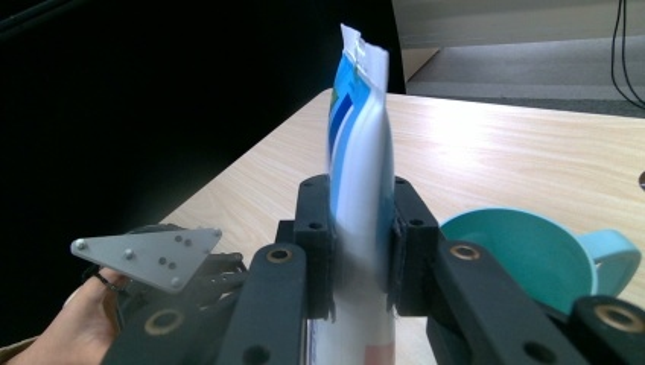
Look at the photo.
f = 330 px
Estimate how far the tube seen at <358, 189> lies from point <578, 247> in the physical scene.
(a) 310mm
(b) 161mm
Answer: (b) 161mm
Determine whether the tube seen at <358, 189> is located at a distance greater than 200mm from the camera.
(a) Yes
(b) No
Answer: (b) No
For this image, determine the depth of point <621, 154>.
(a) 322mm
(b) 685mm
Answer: (a) 322mm
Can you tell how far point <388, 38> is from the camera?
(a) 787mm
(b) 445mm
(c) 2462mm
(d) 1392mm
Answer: (d) 1392mm
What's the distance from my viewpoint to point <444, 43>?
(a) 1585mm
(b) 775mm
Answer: (a) 1585mm
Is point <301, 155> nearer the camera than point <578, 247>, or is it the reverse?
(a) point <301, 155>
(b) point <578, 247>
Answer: (b) point <578, 247>
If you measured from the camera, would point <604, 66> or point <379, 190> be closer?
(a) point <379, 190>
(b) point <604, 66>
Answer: (a) point <379, 190>
